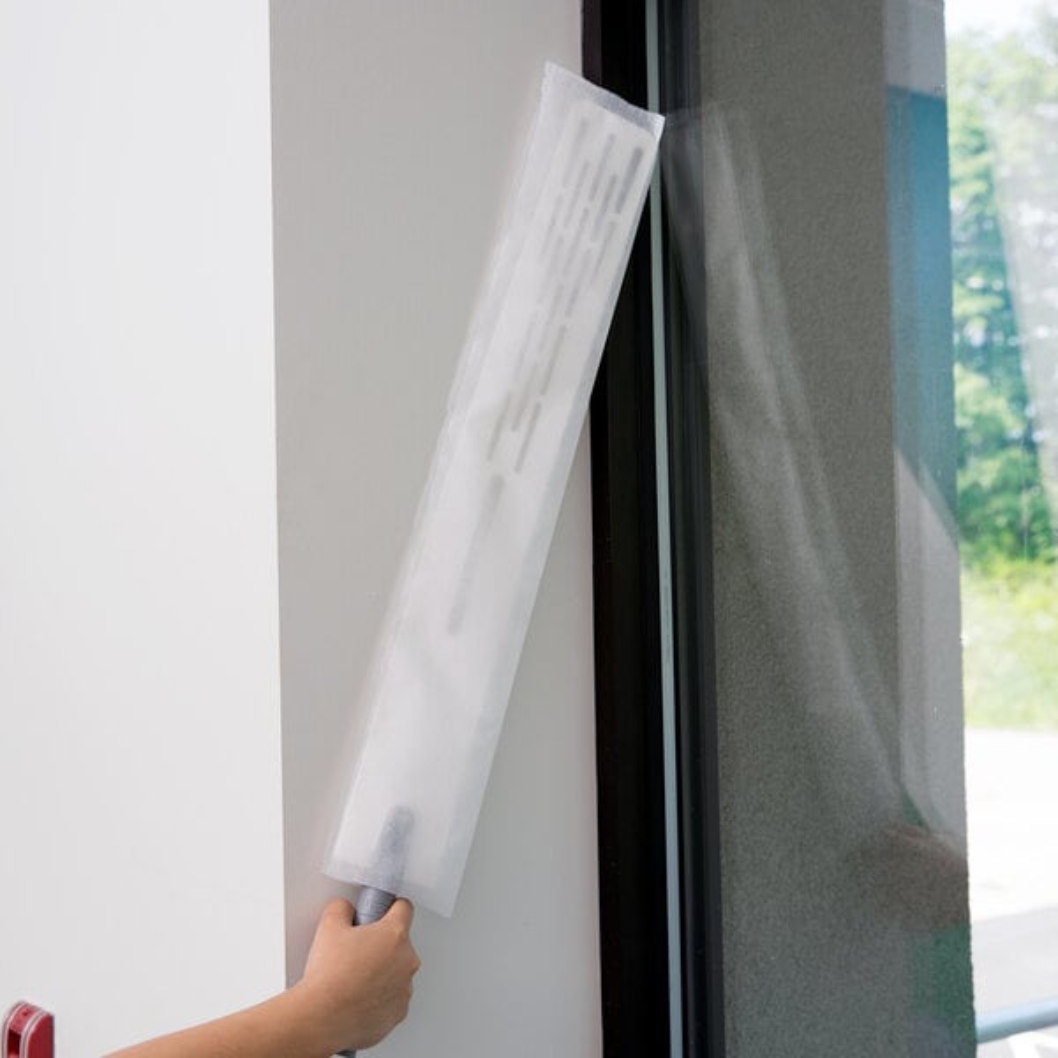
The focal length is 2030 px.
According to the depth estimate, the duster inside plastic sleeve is 4.0ft from the camera.
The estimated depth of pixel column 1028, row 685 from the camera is 3.5ft.
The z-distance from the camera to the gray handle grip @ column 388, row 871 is 3.9ft.
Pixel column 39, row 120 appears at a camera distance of 4.7ft.
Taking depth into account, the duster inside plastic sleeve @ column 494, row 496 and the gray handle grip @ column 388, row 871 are 0.8ft apart.
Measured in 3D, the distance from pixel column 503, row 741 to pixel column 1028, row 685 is 1.1ft.
